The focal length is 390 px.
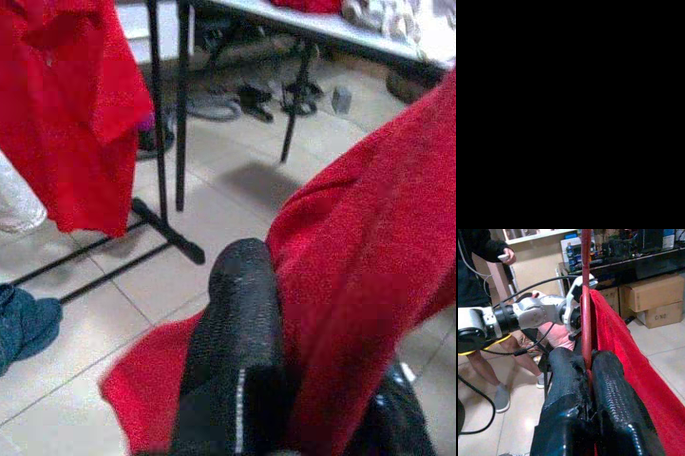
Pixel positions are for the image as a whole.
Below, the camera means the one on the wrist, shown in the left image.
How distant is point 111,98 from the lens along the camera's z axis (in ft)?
2.53

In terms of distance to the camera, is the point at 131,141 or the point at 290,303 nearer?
the point at 290,303

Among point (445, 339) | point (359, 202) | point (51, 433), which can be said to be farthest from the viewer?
point (445, 339)

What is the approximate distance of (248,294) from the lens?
0.06 metres

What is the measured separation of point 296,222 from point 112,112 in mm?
767

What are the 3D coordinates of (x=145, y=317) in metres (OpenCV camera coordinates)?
(-0.217, 0.236, 1.024)

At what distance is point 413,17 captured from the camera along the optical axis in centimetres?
66.8

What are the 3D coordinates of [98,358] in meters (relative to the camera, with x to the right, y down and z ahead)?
(-0.308, 0.313, 0.933)

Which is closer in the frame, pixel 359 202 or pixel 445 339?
pixel 359 202

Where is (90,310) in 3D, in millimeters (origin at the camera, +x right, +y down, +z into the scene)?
(-365, 218, 1038)

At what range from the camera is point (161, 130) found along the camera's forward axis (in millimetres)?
1050

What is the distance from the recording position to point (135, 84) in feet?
2.56

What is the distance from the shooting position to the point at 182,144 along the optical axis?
119.3 centimetres

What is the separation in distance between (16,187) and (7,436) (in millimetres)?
520

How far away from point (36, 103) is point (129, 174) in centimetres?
23.5

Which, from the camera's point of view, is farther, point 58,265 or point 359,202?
point 58,265

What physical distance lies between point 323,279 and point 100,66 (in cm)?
79.5

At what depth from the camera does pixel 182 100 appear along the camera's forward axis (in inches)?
43.34

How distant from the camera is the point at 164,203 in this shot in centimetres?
121.3

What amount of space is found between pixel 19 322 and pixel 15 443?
26.5 cm

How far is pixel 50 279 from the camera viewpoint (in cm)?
111.6

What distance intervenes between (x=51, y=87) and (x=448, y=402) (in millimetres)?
1145

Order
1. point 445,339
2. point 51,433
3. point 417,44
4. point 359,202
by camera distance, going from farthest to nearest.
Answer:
point 445,339, point 51,433, point 417,44, point 359,202
